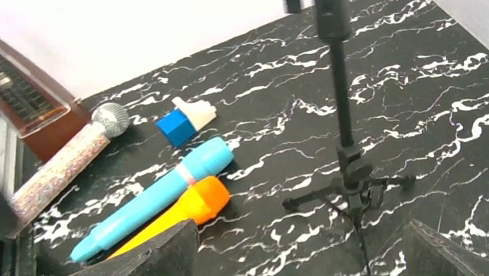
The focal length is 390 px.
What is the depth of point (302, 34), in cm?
67.4
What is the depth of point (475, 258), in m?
0.104
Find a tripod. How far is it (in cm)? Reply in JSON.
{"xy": [360, 189], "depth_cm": 37.6}
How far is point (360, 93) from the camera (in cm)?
57.6
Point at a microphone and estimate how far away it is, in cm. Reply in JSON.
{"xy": [110, 119], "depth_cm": 57.6}
